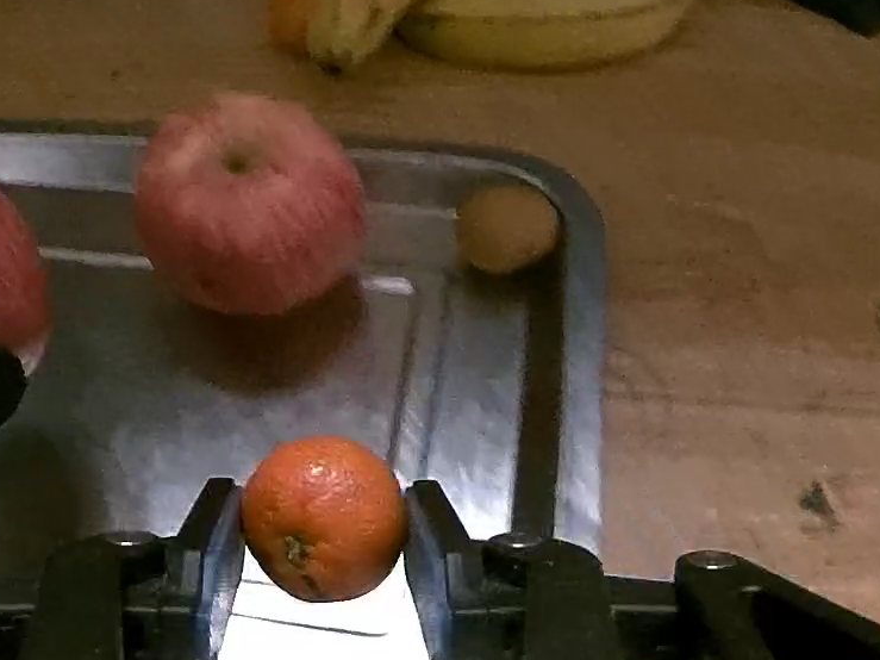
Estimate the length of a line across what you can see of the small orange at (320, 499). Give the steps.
True size ~ 2.7 cm
Endpoints: (308, 438), (341, 601)
Size in pixels = sqrt((341 - 308)**2 + (601 - 438)**2) = 166 px
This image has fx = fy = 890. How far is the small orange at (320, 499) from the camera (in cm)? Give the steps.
Depth = focal length * true size / size in pixels = 890 * 2.7 / 166 = 14.5 cm
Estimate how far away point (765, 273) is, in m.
0.264
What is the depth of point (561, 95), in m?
0.329
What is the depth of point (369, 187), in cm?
29.5
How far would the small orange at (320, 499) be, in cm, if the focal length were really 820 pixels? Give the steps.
Depth = focal length * true size / size in pixels = 820 * 2.7 / 166 = 13.3 cm
